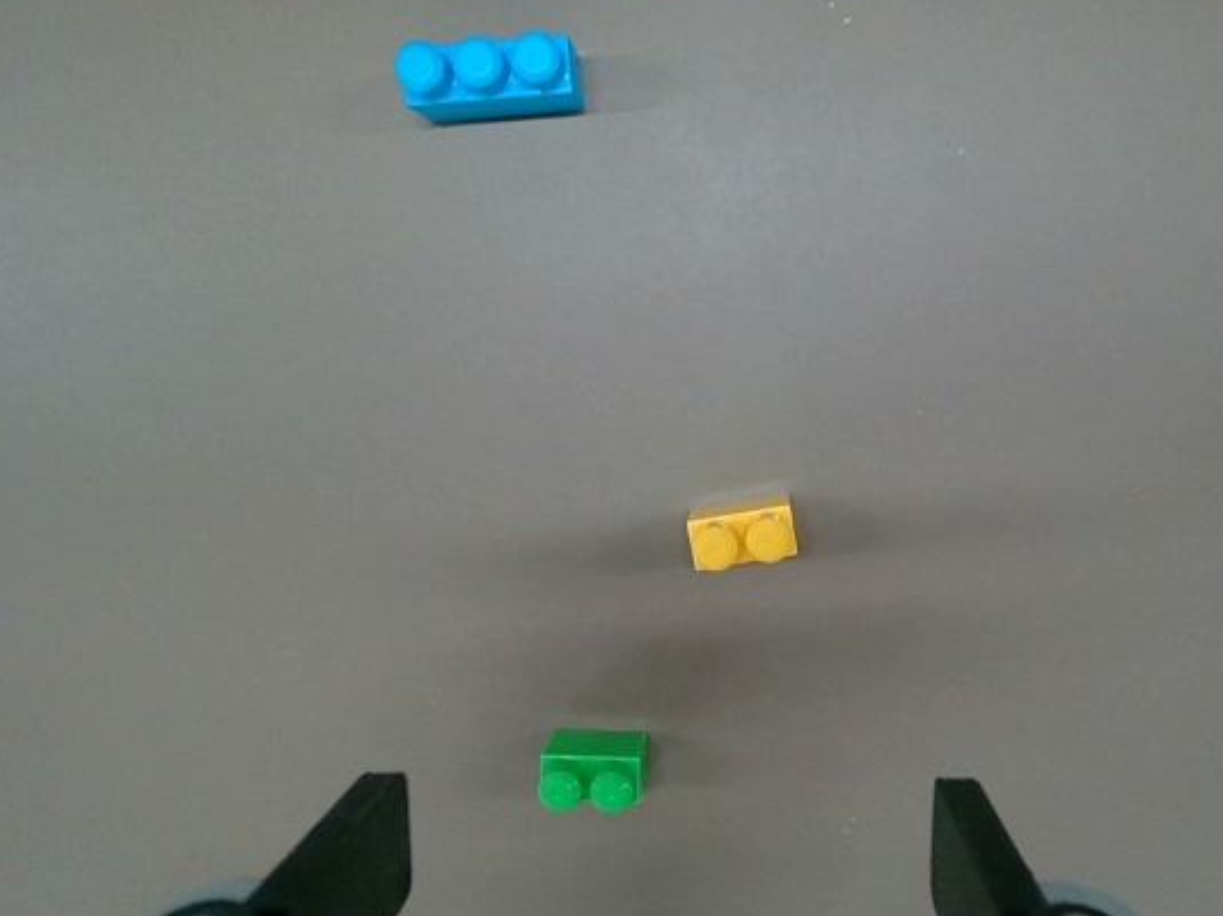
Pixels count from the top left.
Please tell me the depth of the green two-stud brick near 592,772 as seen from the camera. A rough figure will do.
Maybe 55 centimeters.

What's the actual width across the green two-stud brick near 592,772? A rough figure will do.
It measures about 7 centimeters.

